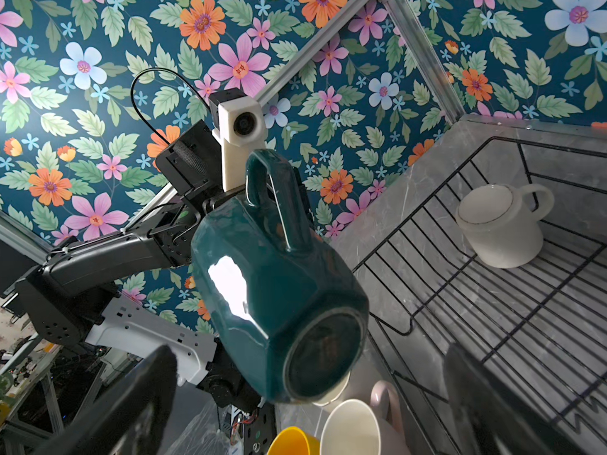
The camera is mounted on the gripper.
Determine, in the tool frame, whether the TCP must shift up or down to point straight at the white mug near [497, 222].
down
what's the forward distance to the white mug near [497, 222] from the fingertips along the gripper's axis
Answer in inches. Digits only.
9.6
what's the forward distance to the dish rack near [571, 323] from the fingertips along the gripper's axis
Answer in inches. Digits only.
6.6
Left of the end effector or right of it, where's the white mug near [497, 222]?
right
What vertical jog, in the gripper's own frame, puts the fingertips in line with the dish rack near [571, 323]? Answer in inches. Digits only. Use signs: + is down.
6.8
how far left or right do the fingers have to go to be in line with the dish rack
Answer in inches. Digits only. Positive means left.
-12.1
